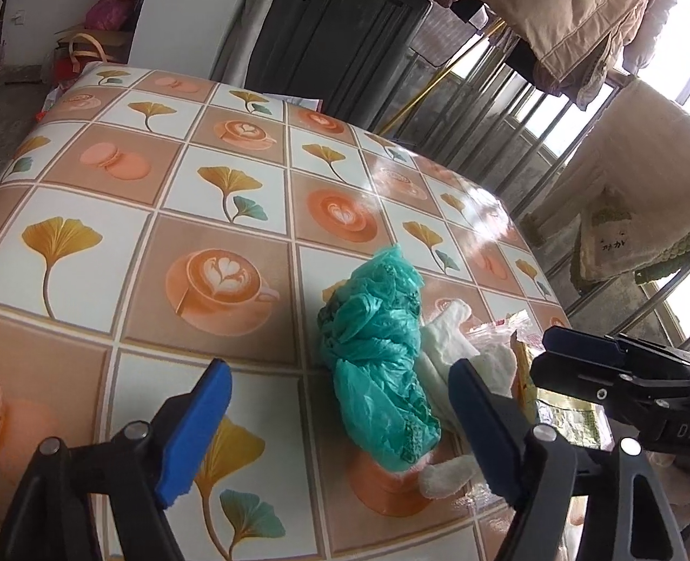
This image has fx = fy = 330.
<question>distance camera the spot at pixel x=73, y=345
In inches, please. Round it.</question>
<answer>4 in</answer>
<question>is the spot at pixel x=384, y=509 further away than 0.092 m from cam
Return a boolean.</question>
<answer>True</answer>
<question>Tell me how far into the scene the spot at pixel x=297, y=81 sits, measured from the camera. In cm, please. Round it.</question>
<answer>90 cm</answer>
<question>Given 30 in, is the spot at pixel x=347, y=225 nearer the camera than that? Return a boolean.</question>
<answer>True</answer>
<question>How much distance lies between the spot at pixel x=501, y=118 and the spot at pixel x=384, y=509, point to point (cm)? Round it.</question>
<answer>153 cm</answer>
